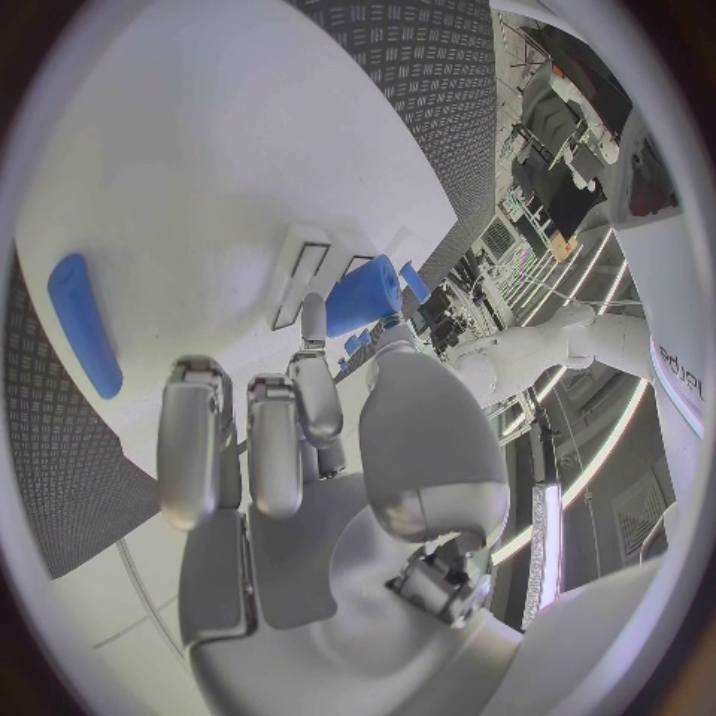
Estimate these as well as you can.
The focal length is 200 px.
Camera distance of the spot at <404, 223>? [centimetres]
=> approximately 16.1 centimetres
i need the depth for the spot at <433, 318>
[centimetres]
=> approximately 164.5 centimetres
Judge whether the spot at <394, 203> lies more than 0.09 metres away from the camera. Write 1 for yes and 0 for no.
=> 1
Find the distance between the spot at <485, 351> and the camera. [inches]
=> approximately 12.7 inches
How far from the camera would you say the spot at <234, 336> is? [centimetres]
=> approximately 11.5 centimetres
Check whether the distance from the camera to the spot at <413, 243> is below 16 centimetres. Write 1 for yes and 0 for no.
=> 0
